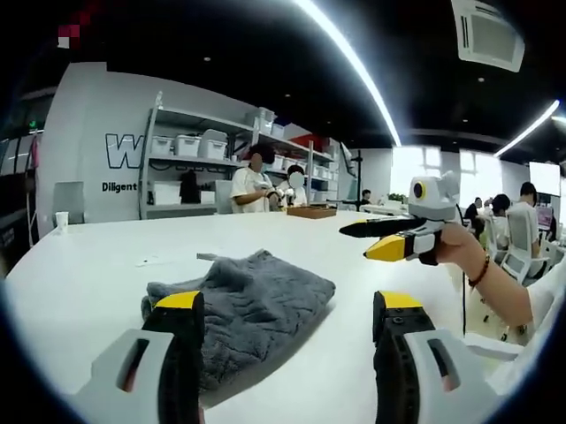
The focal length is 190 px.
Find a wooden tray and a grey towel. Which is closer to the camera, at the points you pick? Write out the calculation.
Wooden tray: at (313, 212), depth ≈ 122.1 cm
Grey towel: at (262, 299), depth ≈ 19.8 cm
Compare the depths: 19.8 < 122.1
Answer: grey towel
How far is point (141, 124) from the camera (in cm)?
173.5
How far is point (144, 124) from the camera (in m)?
1.78
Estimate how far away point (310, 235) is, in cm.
74.7
